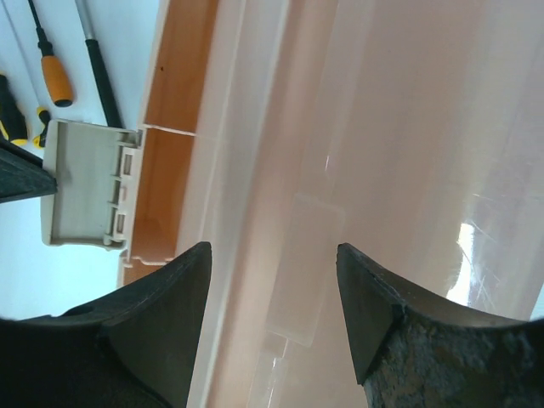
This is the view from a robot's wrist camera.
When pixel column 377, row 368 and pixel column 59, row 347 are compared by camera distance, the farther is pixel column 377, row 368.
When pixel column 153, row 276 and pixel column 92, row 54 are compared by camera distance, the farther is pixel column 92, row 54.
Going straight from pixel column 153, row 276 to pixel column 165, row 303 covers 1.5 cm.
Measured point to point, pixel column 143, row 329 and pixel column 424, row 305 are 6.5 cm apart.
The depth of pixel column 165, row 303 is 9.0 cm.
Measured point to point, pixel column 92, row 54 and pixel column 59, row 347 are 48.8 cm apart.
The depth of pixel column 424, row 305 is 7.7 cm.
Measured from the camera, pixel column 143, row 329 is 7.5 cm away.
